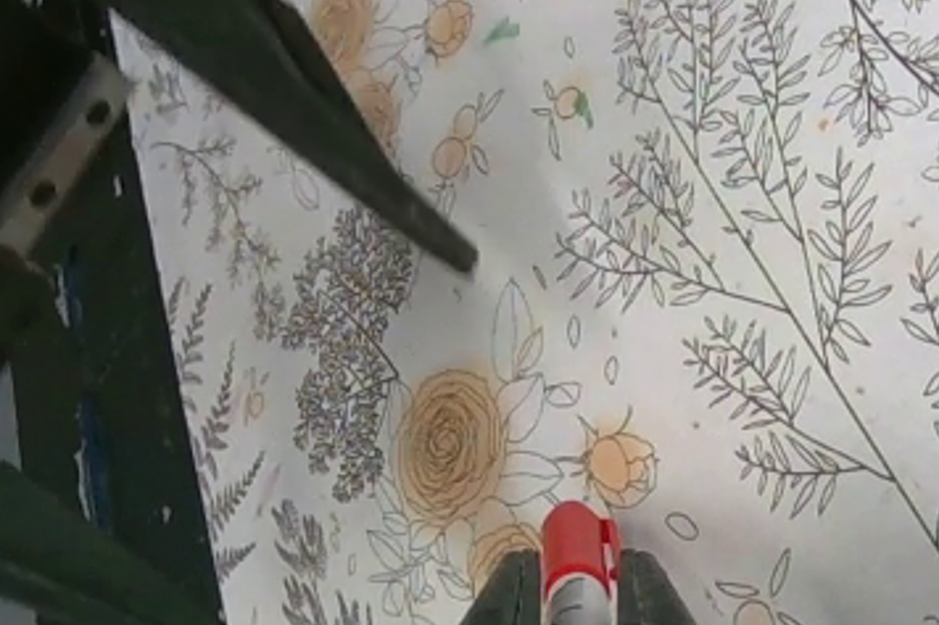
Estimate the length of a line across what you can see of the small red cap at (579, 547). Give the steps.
Physical size ≈ 1.3 cm
Endpoints: (544, 547), (615, 547)
Size in the image = 615 - 544 = 71 px
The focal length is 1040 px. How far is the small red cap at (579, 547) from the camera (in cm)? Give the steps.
Distance from the camera = focal length × physical size / size in the image = 1040 × 1.3 / 71 = 19.0 cm
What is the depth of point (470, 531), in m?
0.251
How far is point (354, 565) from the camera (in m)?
0.278
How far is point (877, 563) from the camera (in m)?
0.183
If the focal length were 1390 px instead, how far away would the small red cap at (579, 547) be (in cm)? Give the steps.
Distance from the camera = focal length × physical size / size in the image = 1390 × 1.3 / 71 = 25.5 cm
